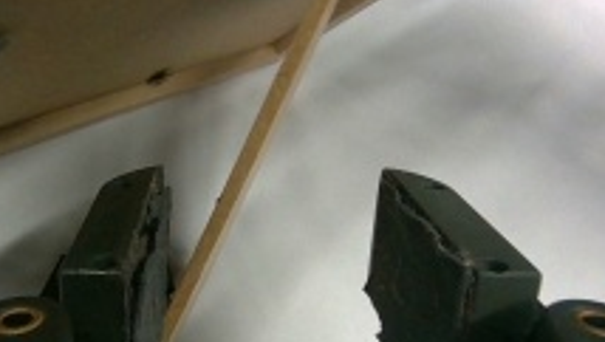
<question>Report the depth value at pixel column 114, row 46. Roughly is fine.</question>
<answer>approx. 4 inches</answer>
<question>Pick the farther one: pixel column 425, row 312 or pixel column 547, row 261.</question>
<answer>pixel column 547, row 261</answer>
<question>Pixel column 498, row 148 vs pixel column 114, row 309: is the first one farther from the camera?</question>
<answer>yes</answer>
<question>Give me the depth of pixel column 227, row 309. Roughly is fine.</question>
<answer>approx. 5 inches</answer>
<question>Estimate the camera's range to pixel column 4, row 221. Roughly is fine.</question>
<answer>approx. 5 inches</answer>
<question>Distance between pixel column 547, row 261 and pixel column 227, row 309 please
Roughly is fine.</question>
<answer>approx. 4 inches</answer>
